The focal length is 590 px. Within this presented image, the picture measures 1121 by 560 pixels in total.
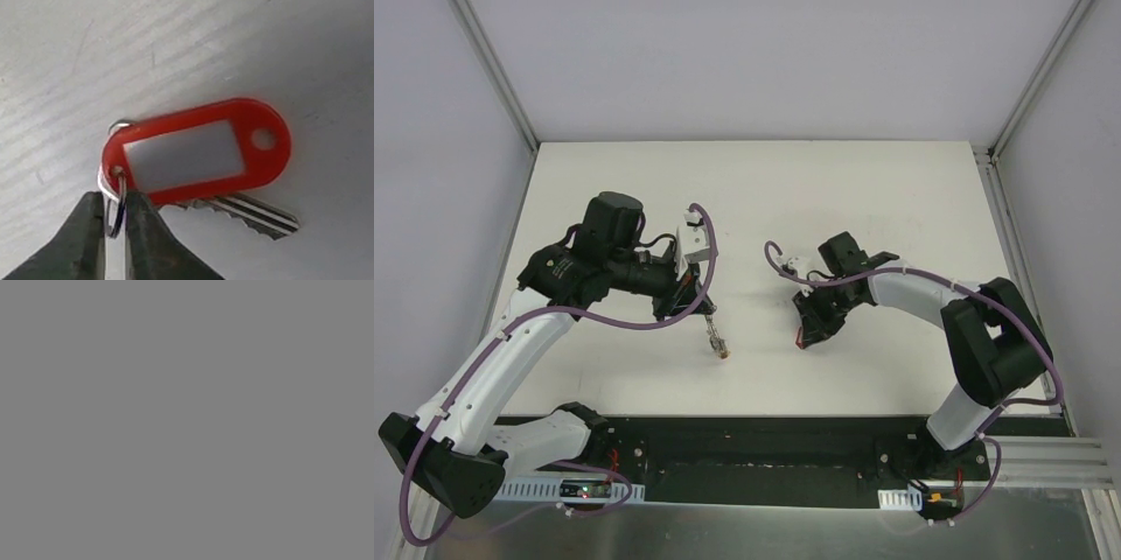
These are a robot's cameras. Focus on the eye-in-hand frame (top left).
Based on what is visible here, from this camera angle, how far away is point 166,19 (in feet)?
0.450

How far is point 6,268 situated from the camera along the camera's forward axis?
187 mm

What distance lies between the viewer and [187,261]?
0.097 metres

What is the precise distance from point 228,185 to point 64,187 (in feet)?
0.160

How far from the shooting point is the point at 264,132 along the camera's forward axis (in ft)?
0.458

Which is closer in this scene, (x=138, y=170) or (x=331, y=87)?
(x=331, y=87)

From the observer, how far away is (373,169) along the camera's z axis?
0.444 feet

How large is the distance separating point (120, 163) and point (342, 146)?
0.056 metres

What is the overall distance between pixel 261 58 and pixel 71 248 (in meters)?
0.061

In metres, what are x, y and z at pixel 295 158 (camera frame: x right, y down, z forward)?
(0.025, 0.004, 0.140)

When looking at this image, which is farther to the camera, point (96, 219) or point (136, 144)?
point (136, 144)

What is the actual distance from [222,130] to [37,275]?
2.61 inches

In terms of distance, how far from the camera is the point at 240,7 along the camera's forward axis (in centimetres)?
13.1

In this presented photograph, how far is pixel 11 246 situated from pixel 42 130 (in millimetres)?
45

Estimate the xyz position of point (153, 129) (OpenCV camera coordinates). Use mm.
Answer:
(-9, -3, 148)

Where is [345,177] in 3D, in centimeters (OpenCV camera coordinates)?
(3.6, 0.8, 13.8)

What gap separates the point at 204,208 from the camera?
0.153 metres

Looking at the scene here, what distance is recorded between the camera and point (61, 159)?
0.163 m

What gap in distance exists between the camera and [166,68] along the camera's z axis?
0.142 meters
